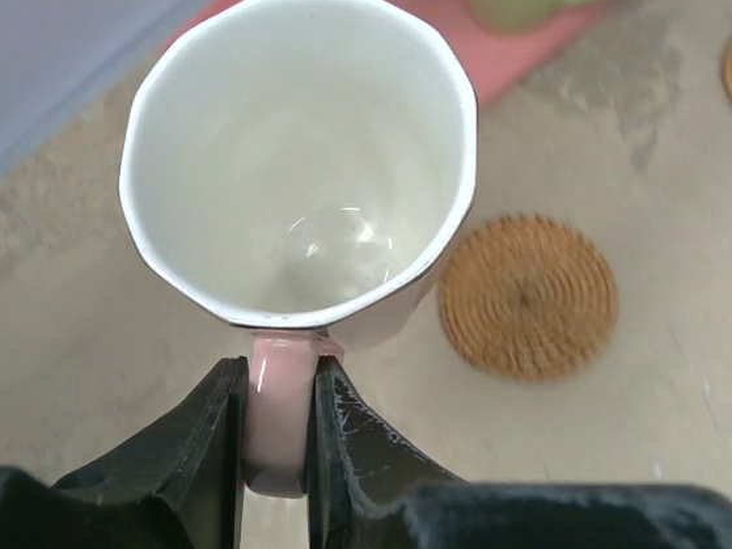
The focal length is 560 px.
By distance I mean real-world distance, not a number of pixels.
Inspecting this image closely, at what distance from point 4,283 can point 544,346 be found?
16.26 inches

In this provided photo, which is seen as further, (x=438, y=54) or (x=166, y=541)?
(x=438, y=54)

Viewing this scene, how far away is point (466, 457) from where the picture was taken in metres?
0.35

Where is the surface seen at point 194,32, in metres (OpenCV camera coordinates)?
(-0.042, -0.060, 0.134)

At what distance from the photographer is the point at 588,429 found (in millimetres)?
348

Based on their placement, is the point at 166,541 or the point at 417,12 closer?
the point at 166,541

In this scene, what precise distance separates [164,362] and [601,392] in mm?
291

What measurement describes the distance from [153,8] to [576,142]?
0.37m

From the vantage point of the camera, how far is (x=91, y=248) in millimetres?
427

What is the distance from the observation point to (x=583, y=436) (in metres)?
0.35

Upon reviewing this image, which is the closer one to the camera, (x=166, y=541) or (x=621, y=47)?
(x=166, y=541)

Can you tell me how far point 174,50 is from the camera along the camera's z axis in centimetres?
13.4

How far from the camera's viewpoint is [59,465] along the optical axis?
1.276ft

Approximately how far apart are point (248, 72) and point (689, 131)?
0.34m

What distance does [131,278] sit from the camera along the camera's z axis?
416 millimetres

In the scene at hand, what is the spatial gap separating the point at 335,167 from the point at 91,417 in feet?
1.05

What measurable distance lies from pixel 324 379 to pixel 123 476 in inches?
2.24

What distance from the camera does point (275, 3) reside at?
134 millimetres

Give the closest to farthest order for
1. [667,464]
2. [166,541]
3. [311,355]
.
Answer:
[166,541]
[311,355]
[667,464]

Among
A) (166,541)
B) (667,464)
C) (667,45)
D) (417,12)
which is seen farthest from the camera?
(417,12)

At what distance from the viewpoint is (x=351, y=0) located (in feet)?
0.43

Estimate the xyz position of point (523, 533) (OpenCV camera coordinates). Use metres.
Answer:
(0.009, 0.014, 0.032)

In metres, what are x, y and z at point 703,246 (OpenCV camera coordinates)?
(0.205, -0.017, 0.364)
